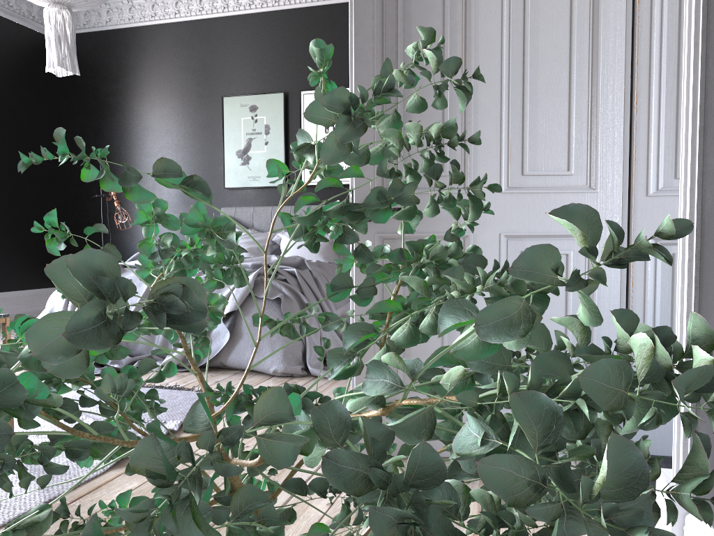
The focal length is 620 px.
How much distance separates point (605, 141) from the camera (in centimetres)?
240

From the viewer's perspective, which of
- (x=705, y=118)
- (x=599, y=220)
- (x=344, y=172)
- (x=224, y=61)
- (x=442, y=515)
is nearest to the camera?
(x=599, y=220)

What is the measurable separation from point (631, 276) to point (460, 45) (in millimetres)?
1132

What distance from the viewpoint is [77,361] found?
1.17ft

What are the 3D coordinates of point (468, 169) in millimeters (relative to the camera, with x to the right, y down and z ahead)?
(438, -432, 2421)

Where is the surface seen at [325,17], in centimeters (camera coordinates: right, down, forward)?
(-35, -293, 689)

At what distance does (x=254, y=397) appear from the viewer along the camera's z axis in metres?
3.49

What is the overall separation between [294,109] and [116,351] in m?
6.48

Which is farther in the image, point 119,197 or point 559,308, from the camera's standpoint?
point 119,197

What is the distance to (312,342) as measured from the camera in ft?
13.7

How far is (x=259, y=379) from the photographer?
3964 mm

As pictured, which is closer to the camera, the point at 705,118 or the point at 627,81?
the point at 705,118

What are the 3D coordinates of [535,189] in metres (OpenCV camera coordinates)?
(0.70, -0.36, 2.43)

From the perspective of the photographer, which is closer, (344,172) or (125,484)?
(344,172)

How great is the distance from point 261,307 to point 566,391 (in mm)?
4016

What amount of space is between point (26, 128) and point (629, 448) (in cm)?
842

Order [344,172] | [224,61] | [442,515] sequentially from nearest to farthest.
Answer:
1. [442,515]
2. [344,172]
3. [224,61]

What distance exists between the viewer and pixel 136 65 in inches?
299

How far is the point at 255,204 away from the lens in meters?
7.26

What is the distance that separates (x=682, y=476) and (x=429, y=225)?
6.99 ft

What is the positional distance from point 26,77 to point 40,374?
781 centimetres

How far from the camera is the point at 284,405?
38 cm

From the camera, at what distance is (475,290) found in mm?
497
